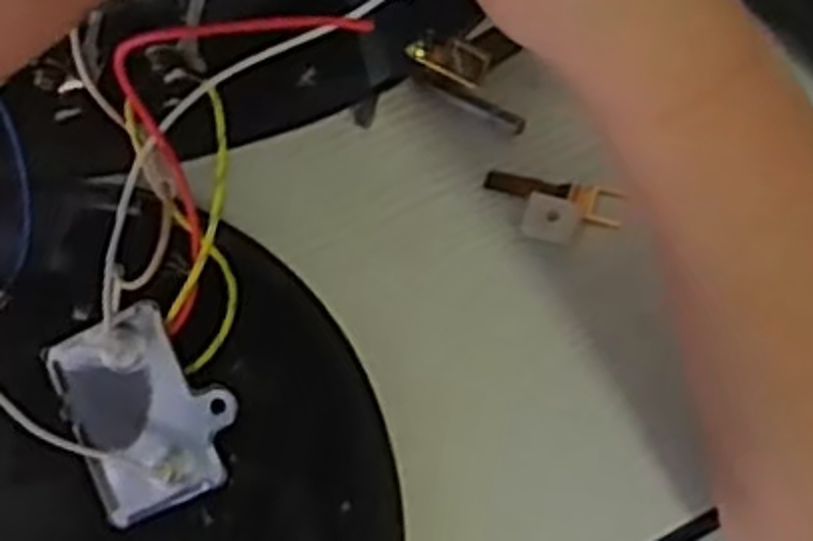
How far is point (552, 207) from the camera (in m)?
0.386
